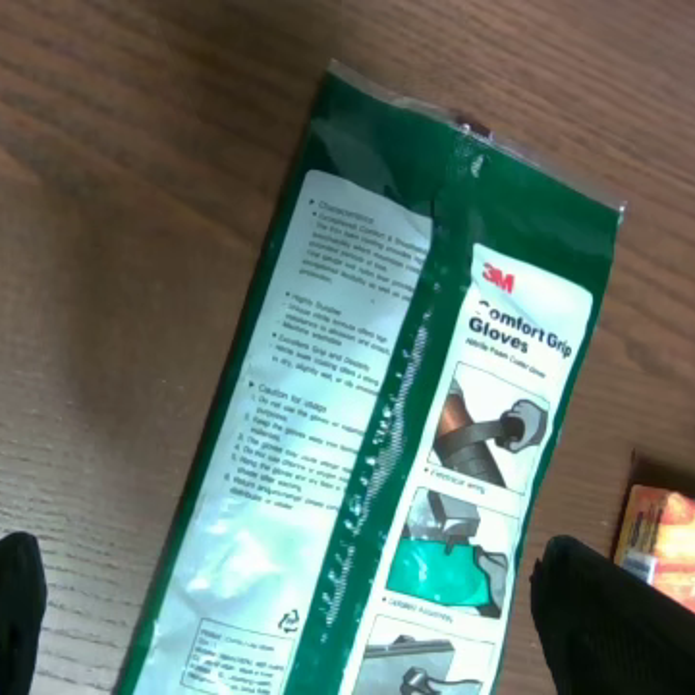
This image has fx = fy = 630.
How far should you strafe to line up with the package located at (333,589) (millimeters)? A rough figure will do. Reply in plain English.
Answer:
Measured sideways from the fingers, the position of the package located at (333,589) is 18 mm right.
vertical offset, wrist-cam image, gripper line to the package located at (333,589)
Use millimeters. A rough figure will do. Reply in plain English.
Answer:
In the tool frame, the up-or-down offset from the tool line to the package located at (333,589) is 99 mm down.
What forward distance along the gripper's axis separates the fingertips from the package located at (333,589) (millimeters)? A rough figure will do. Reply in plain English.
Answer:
Looking down the gripper's axis, the fingertips are behind the package located at (333,589) by 88 mm.
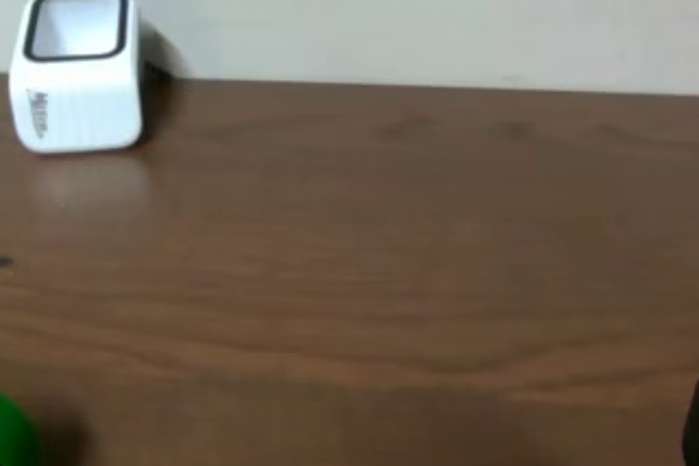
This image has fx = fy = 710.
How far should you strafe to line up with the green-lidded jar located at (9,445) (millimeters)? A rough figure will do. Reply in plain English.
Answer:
Measured sideways from the fingers, the position of the green-lidded jar located at (9,445) is 110 mm left.
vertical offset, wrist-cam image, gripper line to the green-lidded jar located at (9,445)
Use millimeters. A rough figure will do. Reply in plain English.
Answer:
In the tool frame, the up-or-down offset from the tool line to the green-lidded jar located at (9,445) is 115 mm down.
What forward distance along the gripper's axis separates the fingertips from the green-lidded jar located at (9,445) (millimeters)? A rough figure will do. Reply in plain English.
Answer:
Looking down the gripper's axis, the fingertips are behind the green-lidded jar located at (9,445) by 114 mm.
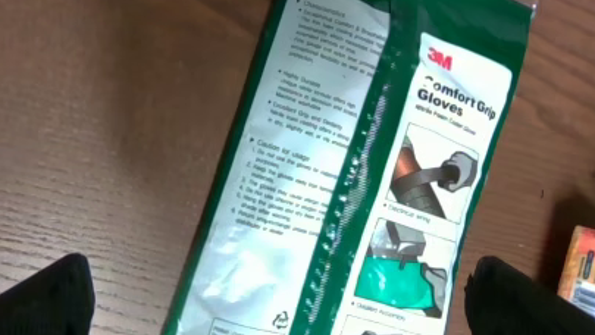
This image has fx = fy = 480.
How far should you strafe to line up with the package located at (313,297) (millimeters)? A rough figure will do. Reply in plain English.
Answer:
Measured sideways from the fingers, the position of the package located at (313,297) is 17 mm right.
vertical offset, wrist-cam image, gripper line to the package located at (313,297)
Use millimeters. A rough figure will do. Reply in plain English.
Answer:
In the tool frame, the up-or-down offset from the tool line to the package located at (313,297) is 98 mm down.
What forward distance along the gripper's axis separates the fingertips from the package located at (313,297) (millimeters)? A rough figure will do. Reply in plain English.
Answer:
Looking down the gripper's axis, the fingertips are behind the package located at (313,297) by 88 mm.
